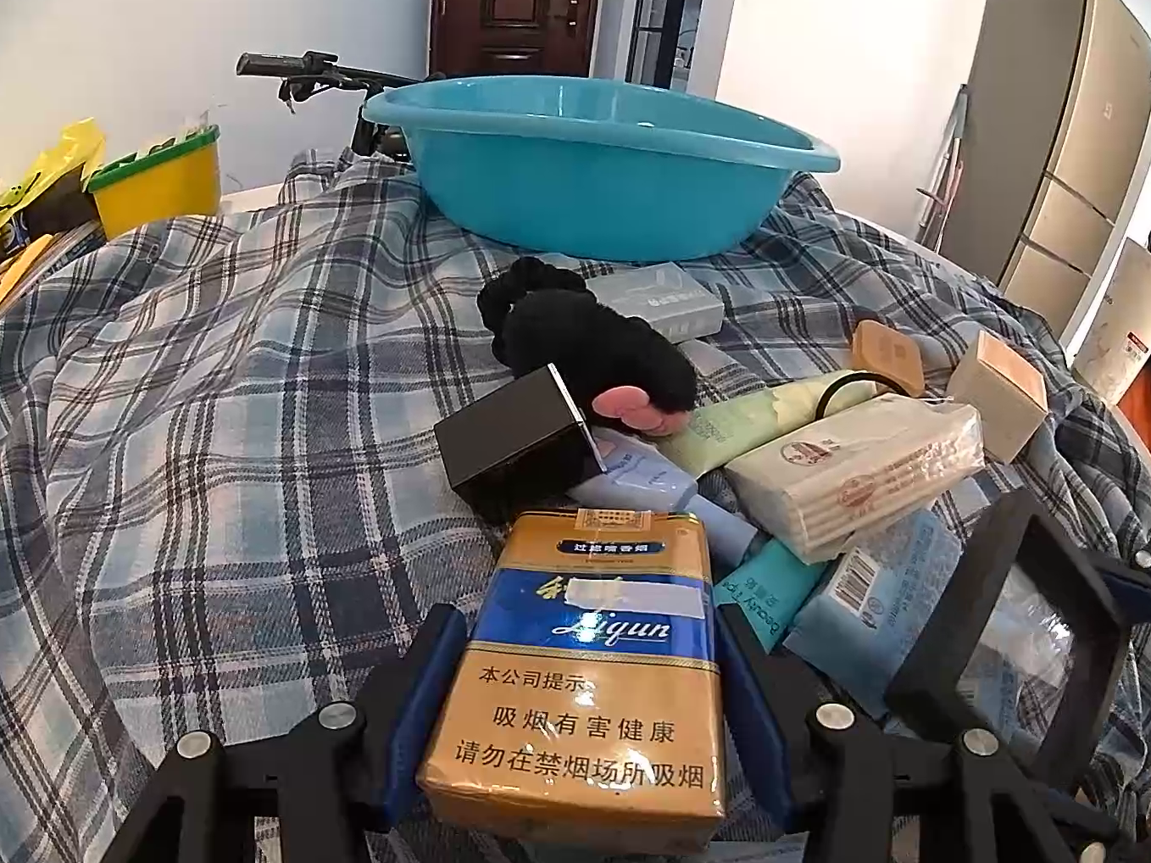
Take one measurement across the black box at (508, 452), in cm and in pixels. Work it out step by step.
True size: about 4.1 cm
Edges: (449, 482), (582, 415)
Size in pixels = sqrt((582 - 449)^2 + (482 - 415)^2) = 149 px
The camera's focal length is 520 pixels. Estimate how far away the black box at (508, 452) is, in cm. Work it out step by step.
Depth = focal length * true size / size in pixels = 520 * 4.1 / 149 = 14.3 cm
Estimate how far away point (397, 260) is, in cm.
27.9
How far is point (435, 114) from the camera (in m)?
0.208
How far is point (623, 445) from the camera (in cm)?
17.5
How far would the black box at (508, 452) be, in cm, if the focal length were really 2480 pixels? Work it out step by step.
Depth = focal length * true size / size in pixels = 2480 * 4.1 / 149 = 68.2 cm
